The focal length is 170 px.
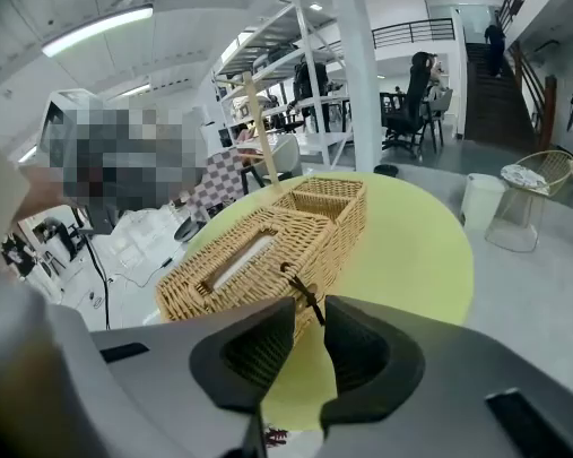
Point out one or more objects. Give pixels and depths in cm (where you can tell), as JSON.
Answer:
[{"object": "dark cord latch", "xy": [297, 285]}, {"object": "box", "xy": [257, 253], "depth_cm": 17.0}]

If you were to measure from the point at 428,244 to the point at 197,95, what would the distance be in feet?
20.743

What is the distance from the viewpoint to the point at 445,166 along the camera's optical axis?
3.874 ft

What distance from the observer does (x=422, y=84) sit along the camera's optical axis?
3.377 ft

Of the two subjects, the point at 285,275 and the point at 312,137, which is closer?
the point at 285,275

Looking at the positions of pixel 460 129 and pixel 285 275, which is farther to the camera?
pixel 460 129

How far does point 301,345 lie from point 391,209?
1.004 feet

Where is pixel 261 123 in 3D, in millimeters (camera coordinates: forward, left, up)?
(385, 69, 261)

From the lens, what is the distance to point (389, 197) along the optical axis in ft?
1.174

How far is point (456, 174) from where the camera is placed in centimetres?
104.9

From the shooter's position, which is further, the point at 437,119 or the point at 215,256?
the point at 437,119

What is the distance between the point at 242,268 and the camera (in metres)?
0.159

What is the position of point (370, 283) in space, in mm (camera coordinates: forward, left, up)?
(215, -113, -77)

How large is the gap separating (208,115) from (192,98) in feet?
2.359

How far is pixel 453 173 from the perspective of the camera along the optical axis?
106.4 centimetres

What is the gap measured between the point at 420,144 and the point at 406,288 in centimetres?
266.6

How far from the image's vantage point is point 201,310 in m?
0.133

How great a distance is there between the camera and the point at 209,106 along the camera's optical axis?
4.443 meters
